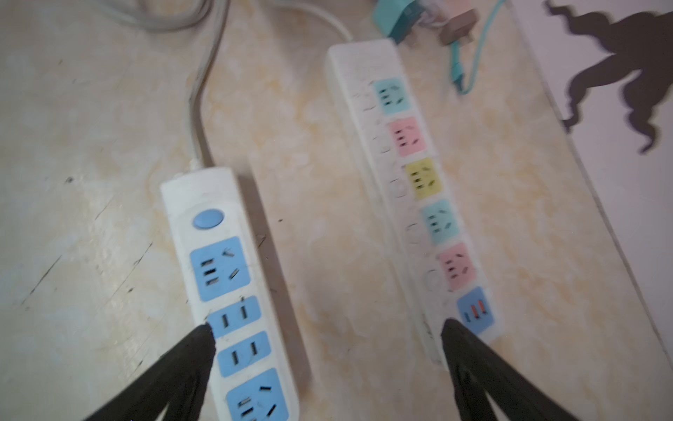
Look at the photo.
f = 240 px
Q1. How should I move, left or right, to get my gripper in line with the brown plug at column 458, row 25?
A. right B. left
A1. A. right

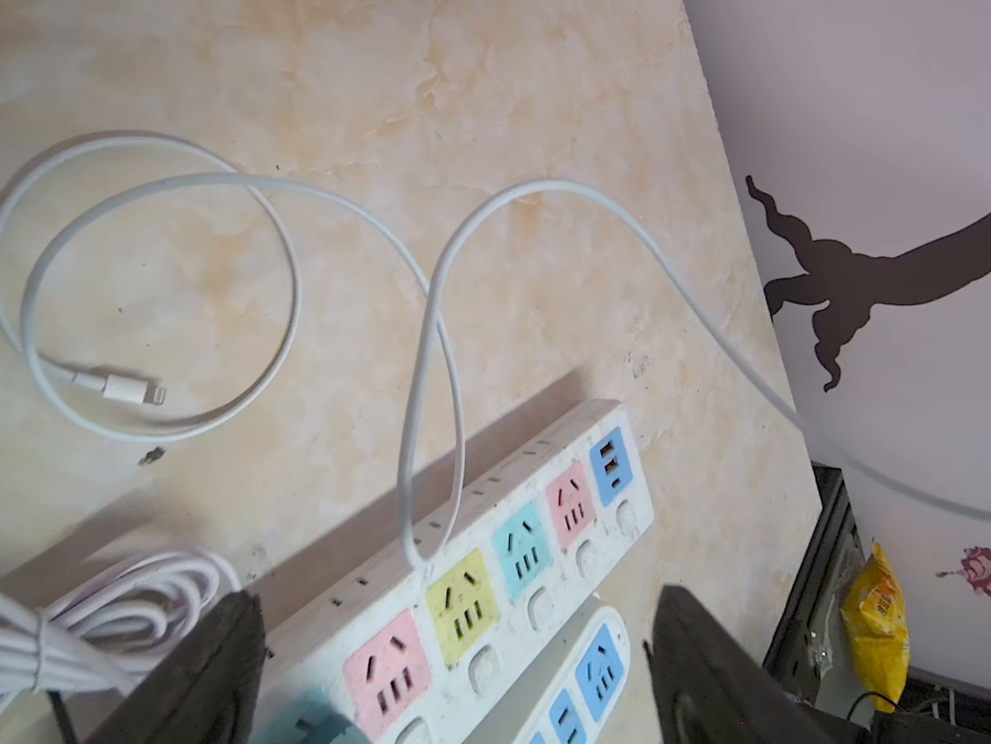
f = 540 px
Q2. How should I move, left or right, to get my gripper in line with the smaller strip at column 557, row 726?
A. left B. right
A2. B. right

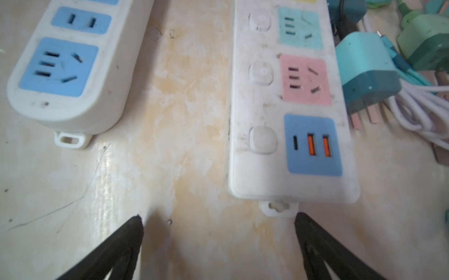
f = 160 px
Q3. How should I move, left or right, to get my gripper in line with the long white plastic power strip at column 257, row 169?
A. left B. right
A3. B. right

